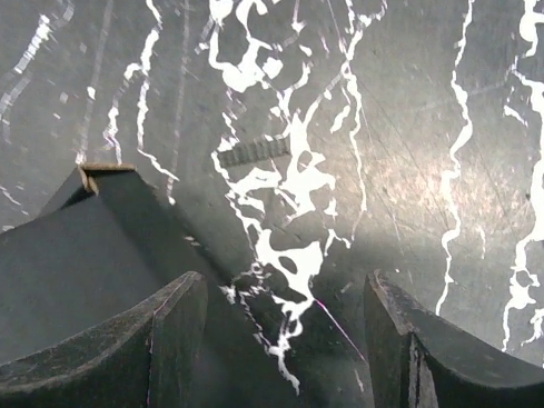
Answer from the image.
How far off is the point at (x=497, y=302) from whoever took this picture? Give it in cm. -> ~18.5cm
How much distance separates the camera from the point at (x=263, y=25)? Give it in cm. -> ~20.6cm
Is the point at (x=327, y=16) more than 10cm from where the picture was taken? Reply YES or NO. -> YES
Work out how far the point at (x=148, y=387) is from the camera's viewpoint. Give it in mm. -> ~97mm
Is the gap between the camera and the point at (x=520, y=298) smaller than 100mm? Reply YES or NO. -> NO
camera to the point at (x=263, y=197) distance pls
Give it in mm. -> ~202mm
